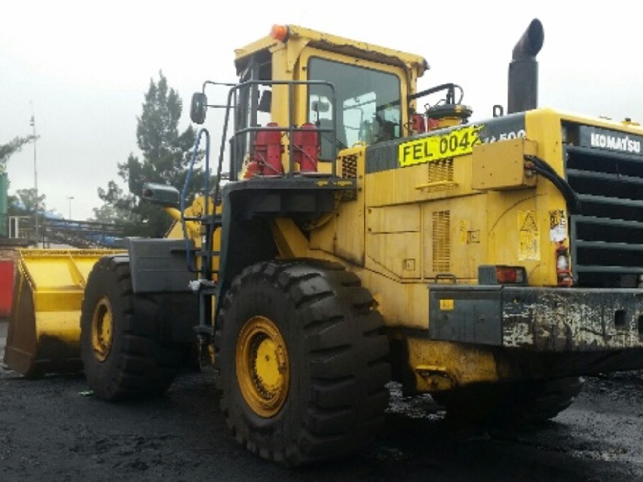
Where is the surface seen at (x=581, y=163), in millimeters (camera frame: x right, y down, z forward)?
(1523, -452, 4826)

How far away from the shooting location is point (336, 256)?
19.6 feet

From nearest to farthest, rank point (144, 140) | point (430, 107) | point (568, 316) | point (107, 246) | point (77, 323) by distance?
point (568, 316)
point (430, 107)
point (77, 323)
point (107, 246)
point (144, 140)

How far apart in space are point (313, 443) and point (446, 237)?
1.52 m

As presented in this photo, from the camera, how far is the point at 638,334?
14.8ft

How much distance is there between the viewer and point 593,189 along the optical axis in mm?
4872

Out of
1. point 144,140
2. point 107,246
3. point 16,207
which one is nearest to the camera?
point 107,246

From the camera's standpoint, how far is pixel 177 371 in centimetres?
762

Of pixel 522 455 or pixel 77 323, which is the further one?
pixel 77 323

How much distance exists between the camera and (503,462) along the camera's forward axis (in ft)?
18.5

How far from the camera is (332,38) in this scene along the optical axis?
6.73m

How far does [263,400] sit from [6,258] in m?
20.1

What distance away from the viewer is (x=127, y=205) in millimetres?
36474

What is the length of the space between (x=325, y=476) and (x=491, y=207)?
1.96 metres

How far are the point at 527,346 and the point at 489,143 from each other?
1.23 metres

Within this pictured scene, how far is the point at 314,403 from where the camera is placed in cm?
494

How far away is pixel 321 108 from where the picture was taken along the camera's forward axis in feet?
21.7

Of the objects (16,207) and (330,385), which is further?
(16,207)

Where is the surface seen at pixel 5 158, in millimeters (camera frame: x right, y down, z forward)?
(-17827, -4632, 46365)

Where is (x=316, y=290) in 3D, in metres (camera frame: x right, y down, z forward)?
(-0.03, 0.31, 5.14)

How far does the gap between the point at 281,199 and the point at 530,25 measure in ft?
6.62

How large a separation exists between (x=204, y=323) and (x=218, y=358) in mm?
773

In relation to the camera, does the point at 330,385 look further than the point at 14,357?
No
